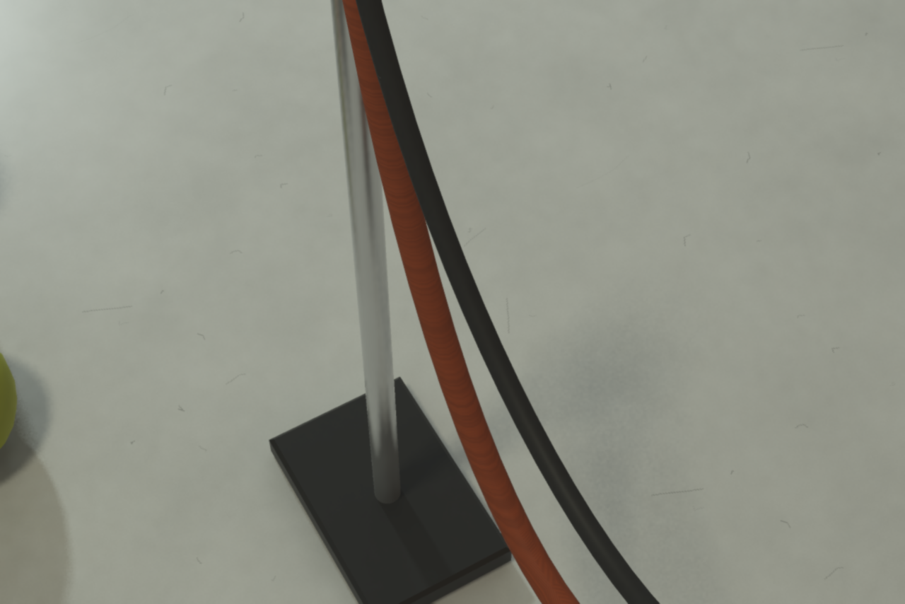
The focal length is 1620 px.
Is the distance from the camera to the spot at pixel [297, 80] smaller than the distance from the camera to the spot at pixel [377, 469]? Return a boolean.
false
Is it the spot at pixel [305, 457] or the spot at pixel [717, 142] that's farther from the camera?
the spot at pixel [717, 142]
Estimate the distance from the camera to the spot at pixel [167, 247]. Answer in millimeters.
849 mm
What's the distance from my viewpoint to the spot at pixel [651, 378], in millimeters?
805 mm
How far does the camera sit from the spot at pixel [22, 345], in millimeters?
816 mm
